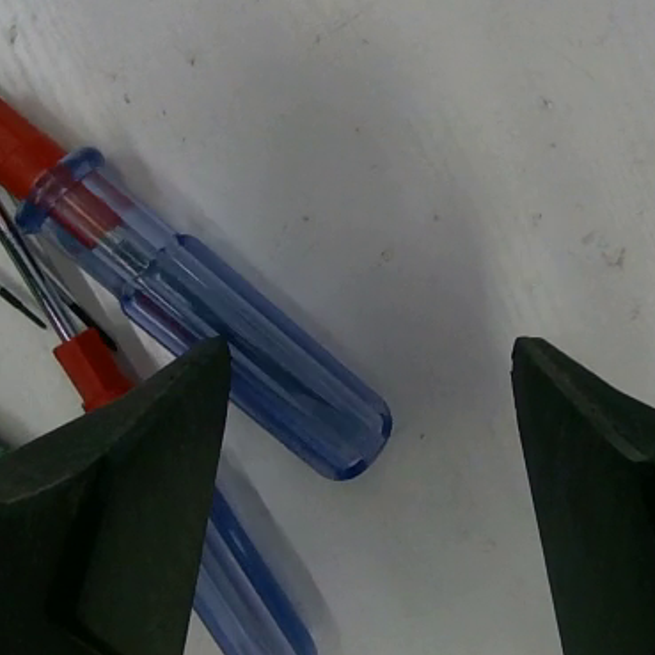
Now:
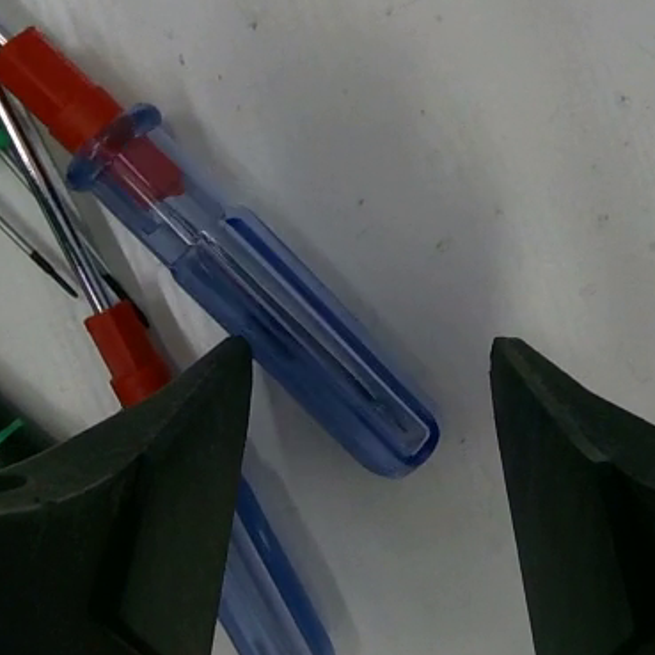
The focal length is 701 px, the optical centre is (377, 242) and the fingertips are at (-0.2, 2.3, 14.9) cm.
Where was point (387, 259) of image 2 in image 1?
[333, 271]
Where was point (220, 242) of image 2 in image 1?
[166, 269]
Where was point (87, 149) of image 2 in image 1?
[32, 195]
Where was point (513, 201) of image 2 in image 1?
[450, 207]
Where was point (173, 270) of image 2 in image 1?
[120, 300]
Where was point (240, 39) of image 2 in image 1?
[180, 76]
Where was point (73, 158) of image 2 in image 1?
[21, 203]
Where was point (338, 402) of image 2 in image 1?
[290, 409]
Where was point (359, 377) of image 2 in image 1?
[310, 384]
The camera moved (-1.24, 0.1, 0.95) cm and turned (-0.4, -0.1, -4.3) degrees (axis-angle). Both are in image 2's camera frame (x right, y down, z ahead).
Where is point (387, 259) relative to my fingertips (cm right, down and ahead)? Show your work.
Match in image 1: (333, 271)
Lens distortion: small
Without the rotation = (333, 271) rotated by (0.4, 0.1, 4.3) degrees = (332, 263)
Parallax in x = 332 - 387 = -55 px
Pixels from centre = 332 - 377 = -45 px
Depth = (focal length * move right - pixels from centre * move ahead) / parallax = (701 * (-1.24) - (-45) * 0.95) / (-55) = (-869.24 - (-42.75)) / (-55) = -826.49 / (-55) = 15.0 cm
Right of the camera = (x - centre x) * depth / focal length = (387 - 377) * 15.0 / 701 = 0.2 cm
Down from the camera = (y - centre y) * depth / focal length = (259 - 242) * 15.0 / 701 = 0.4 cm
From the fingertips = (right, down, depth) - fingertips = (0.2, 0.4, 15.0) - (-0.2, 2.3, 14.9) = (0.4, -1.9, 0.1) cm
Is that point where the fingertips would close? no
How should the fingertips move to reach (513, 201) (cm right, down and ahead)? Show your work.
Match in image 1: (450, 207)
Lens distortion: small
Without the rotation = (450, 207) rotated by (0.4, 0.1, 4.3) degrees = (454, 208)
Parallax in x = 454 - 513 = -59 px
Pixels from centre = 454 - 377 = 77 px
Depth = (focal length * move right - pixels from centre * move ahead) / parallax = (701 * (-1.24) - 77 * 0.95) / (-59) = (-869.24 - 73.15) / (-59) = -942.39 / (-59) = 16.0 cm
Right of the camera = (x - centre x) * depth / focal length = (513 - 377) * 16.0 / 701 = 3.1 cm
Down from the camera = (y - centre y) * depth / focal length = (201 - 242) * 16.0 / 701 = -0.9 cm
From the fingertips = (right, down, depth) - fingertips = (3.1, -0.9, 16.0) - (-0.2, 2.3, 14.9) = (3.3, -3.2, 1.1) cm
Is that point where the fingertips would close? no
